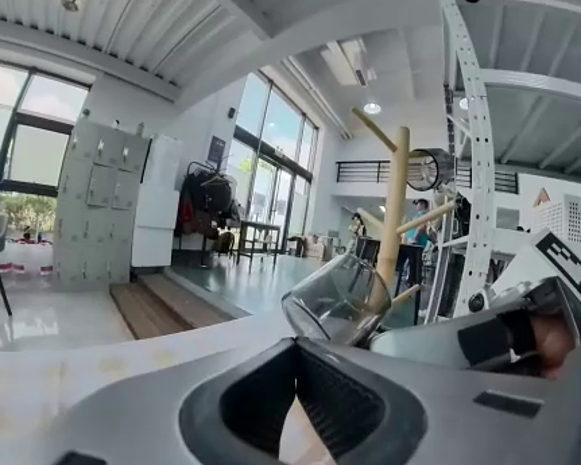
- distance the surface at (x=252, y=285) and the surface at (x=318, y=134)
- Approximately 5.867 m.
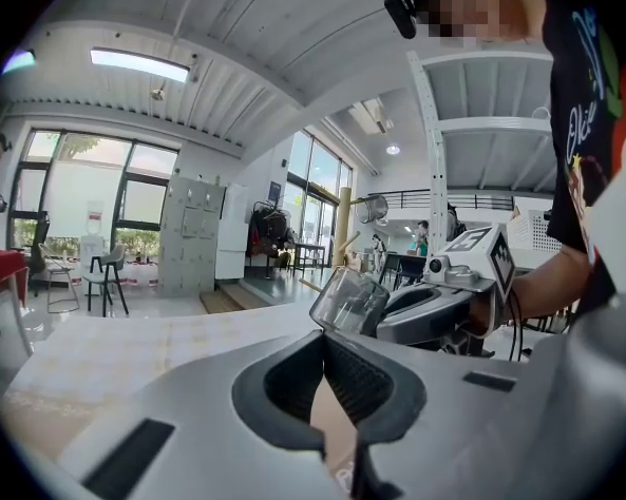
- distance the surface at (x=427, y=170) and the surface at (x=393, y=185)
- Approximately 1.539 m.
